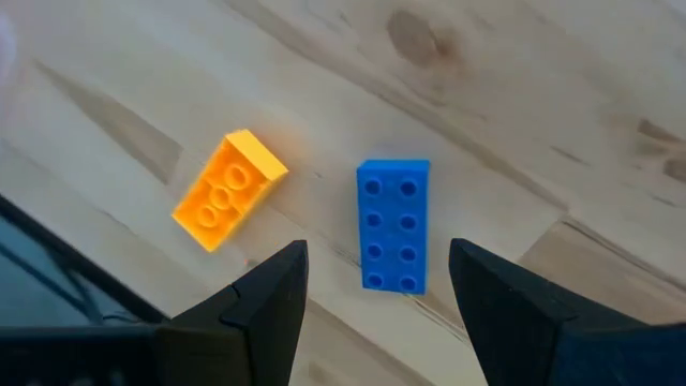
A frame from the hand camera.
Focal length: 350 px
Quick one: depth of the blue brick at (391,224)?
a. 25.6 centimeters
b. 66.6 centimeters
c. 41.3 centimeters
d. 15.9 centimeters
d
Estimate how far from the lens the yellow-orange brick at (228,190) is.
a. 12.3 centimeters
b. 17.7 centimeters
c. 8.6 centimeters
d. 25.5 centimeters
b
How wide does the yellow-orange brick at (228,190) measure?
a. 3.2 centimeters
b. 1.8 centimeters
a
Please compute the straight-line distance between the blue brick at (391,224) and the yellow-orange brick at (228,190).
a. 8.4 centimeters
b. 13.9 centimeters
a
